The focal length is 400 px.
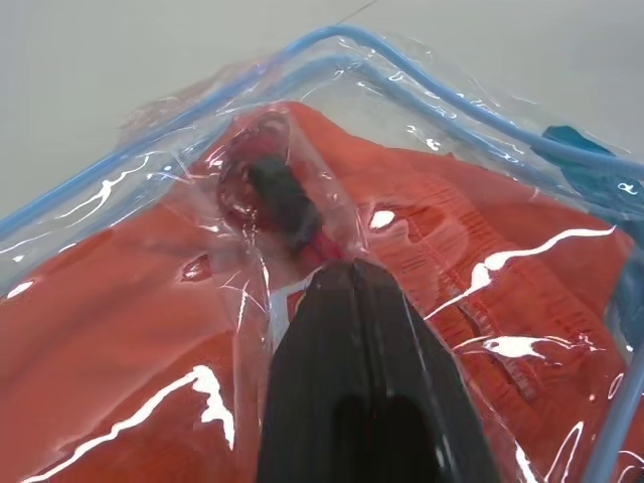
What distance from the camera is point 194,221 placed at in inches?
4.72

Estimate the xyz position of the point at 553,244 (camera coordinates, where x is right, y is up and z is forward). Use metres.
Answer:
(0.068, 0.000, 0.115)

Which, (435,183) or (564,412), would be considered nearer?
(564,412)

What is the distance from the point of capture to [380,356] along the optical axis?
0.198 ft

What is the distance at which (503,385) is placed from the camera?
91 millimetres

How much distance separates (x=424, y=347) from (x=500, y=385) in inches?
1.55

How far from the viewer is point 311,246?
0.111 metres

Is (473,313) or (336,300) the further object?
(473,313)

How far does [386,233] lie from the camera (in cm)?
11.3

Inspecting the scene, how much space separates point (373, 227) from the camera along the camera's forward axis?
0.114 metres

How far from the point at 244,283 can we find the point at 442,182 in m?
0.069

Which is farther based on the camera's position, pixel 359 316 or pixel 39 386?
pixel 39 386

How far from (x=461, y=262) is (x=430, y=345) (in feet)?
0.154

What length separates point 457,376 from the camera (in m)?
0.066

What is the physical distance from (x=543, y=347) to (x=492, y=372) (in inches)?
0.60

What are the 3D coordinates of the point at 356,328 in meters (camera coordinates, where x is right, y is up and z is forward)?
(0.006, -0.014, 0.065)

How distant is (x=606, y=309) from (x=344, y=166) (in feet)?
0.275

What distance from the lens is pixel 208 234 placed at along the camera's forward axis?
11.8 centimetres

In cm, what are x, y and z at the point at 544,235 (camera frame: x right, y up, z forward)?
(6.6, 0.2, 11.6)

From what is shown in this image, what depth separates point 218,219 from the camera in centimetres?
12.0
